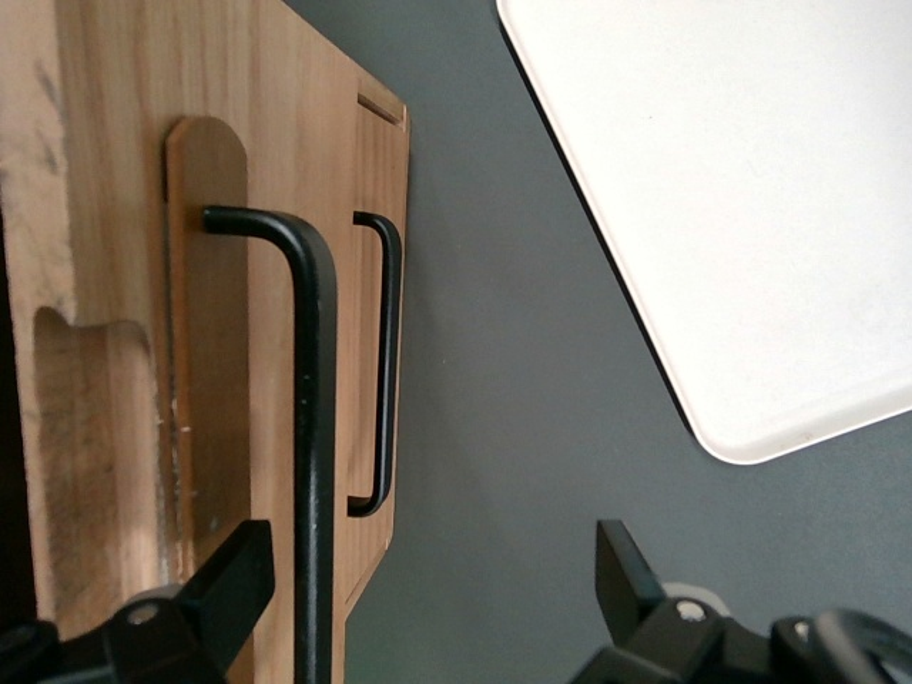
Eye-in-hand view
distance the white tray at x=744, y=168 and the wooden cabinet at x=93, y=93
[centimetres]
36.4 centimetres
